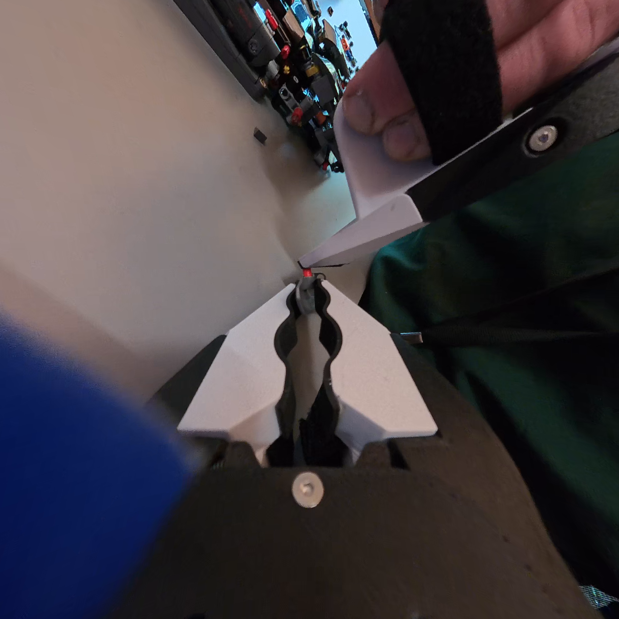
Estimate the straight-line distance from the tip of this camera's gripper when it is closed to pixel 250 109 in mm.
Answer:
140

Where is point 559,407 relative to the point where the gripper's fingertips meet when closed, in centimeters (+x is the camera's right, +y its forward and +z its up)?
(14.9, 0.3, -7.4)

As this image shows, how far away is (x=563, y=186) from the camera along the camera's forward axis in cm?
18.5

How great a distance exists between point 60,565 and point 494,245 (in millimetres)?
271

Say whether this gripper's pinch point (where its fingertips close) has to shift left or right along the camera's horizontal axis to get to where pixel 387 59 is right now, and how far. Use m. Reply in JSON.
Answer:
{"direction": "right", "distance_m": 0.023}

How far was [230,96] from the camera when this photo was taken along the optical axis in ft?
0.569

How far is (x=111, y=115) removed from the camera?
11.0cm

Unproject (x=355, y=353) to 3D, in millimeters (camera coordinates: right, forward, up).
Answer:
(15, 86, -15)

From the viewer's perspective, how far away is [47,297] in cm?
8.1

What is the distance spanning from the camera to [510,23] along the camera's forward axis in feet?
0.220

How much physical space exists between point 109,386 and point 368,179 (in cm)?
12.3

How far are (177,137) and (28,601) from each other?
0.571ft

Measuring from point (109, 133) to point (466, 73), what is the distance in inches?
5.18

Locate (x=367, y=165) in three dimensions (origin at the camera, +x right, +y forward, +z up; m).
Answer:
(0.023, 0.106, 0.059)

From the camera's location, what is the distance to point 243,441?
6.1cm

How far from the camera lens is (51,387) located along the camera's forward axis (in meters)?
0.077

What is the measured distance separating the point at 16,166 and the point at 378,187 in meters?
0.125

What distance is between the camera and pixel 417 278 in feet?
0.768

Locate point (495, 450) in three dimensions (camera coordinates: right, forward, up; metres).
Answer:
(0.042, 0.059, -0.032)

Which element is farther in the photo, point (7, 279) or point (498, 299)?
point (498, 299)

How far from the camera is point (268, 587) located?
38 mm

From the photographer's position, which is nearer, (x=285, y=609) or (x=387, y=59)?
(x=285, y=609)

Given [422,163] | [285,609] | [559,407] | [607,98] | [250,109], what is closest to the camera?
[285,609]

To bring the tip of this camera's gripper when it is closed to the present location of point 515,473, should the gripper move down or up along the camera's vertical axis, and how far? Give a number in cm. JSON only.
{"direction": "down", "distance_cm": 5.0}

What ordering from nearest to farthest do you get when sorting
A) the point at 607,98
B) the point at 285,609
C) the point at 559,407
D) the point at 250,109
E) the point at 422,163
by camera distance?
the point at 285,609 → the point at 607,98 → the point at 422,163 → the point at 559,407 → the point at 250,109

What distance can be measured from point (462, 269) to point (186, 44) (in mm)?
248

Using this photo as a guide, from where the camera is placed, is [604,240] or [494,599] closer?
[494,599]
